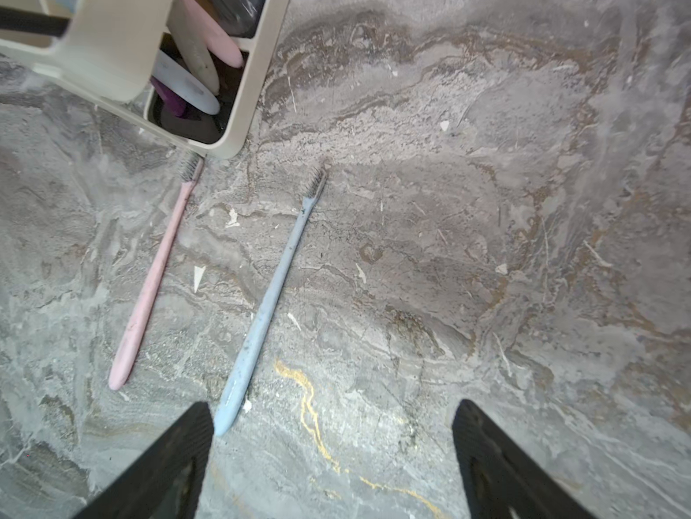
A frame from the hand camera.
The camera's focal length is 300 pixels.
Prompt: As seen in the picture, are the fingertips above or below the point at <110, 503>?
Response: above

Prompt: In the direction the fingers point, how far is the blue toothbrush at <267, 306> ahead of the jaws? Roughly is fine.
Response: 4 inches

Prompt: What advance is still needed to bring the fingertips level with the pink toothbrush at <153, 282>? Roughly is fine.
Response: 5 inches

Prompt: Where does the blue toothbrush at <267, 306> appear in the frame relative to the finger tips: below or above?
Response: above

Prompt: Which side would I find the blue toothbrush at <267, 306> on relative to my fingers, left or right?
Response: left

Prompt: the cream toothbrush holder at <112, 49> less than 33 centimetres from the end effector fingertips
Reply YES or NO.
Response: YES

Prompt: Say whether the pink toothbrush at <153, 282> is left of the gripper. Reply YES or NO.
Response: YES

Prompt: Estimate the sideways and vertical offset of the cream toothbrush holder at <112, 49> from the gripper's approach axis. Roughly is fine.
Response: left by 4 inches, up by 4 inches

